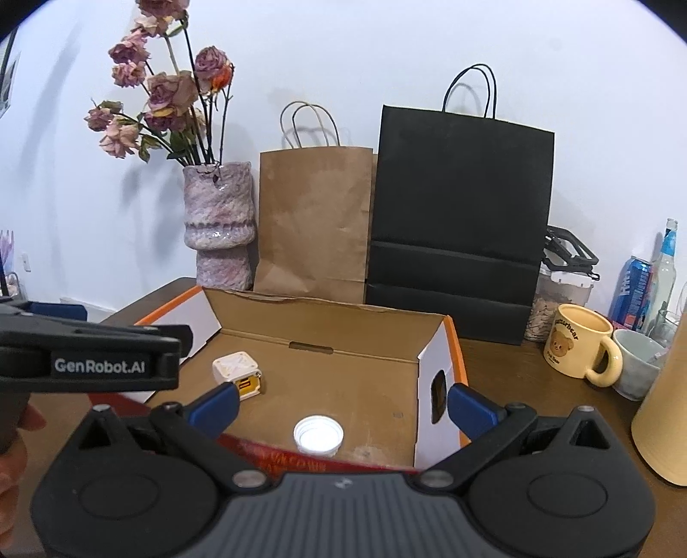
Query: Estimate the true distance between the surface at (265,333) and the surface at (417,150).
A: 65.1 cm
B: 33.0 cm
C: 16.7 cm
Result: B: 33.0 cm
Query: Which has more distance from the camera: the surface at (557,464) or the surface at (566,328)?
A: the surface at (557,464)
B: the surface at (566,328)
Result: B: the surface at (566,328)
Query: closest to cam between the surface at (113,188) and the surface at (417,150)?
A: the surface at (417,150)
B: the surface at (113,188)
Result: A: the surface at (417,150)
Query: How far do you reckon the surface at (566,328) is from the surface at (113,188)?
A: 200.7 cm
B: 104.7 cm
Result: B: 104.7 cm
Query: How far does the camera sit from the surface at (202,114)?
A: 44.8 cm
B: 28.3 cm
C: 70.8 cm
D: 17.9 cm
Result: A: 44.8 cm
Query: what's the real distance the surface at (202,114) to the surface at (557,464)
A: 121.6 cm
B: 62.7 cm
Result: B: 62.7 cm
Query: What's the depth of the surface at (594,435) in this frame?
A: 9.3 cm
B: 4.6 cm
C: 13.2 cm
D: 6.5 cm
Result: D: 6.5 cm
